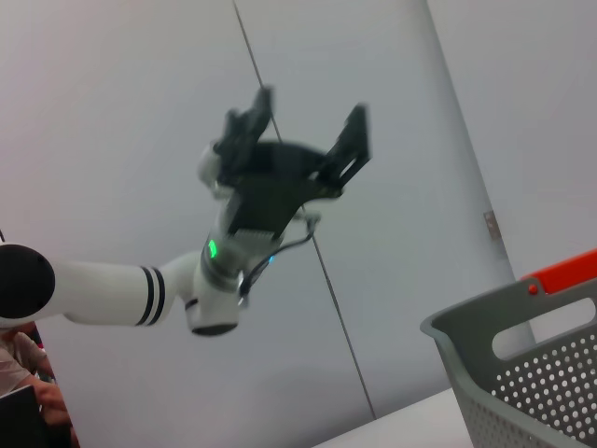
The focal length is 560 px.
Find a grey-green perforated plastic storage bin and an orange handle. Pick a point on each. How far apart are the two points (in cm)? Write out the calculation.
Grey-green perforated plastic storage bin: pixel (534, 399), depth ≈ 51.8 cm
Orange handle: pixel (576, 270), depth ≈ 53.2 cm
Offset in the image plane ≈ 12.5 cm
Depth offset = 53.2 - 51.8 = 1.4 cm
Distance = sqrt(offset in the image plane^2 + depth offset^2) = sqrt(12.5^2 + 1.4^2) = 12.6 cm
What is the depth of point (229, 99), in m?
0.783
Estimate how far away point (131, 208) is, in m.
0.778
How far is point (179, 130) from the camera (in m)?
0.778
